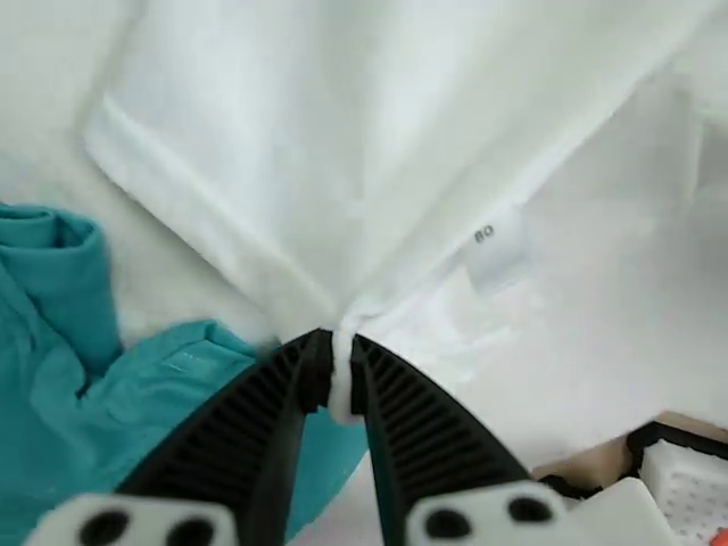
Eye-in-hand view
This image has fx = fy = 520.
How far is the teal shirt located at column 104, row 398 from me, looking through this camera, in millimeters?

193

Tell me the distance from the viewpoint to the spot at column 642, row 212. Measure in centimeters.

18.6

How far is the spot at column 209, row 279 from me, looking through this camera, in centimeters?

18.8

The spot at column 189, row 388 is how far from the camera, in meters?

0.197

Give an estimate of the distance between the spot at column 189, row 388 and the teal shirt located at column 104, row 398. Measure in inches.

1.2

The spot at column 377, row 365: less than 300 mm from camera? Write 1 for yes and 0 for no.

1

